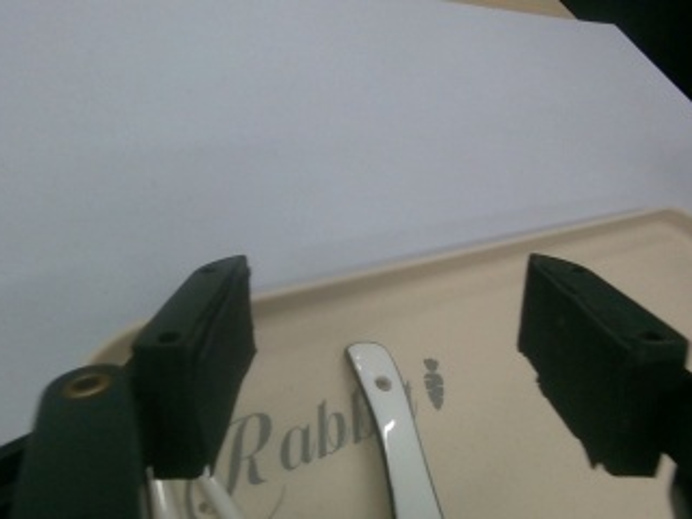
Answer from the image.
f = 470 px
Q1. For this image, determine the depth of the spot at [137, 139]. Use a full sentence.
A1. From the viewpoint of this photo, the spot at [137, 139] is 202 mm away.

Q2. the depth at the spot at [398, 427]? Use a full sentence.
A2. The estimated depth of the spot at [398, 427] from the camera is 156 mm.

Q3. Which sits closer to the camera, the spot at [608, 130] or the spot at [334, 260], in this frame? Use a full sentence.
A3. From the camera's viewpoint, the closer of the spot at [608, 130] and the spot at [334, 260] is the spot at [334, 260].

